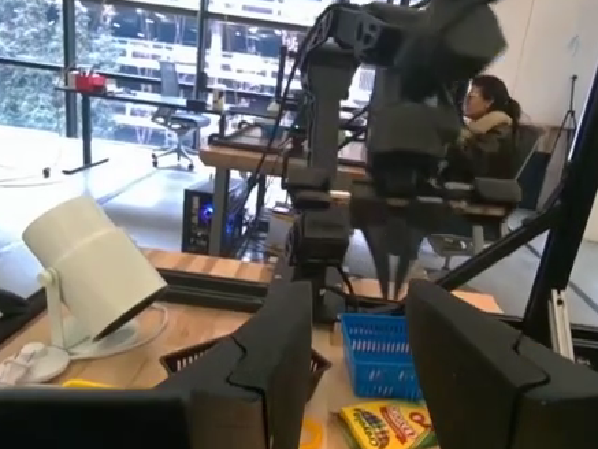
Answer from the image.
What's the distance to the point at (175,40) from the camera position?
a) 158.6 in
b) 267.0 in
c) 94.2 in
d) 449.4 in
a

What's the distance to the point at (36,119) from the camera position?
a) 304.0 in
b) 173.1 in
b

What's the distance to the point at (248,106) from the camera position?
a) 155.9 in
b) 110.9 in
a

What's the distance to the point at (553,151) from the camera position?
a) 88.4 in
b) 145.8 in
b

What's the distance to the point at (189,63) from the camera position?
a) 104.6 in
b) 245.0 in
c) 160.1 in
c

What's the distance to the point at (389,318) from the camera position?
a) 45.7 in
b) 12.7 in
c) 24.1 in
c

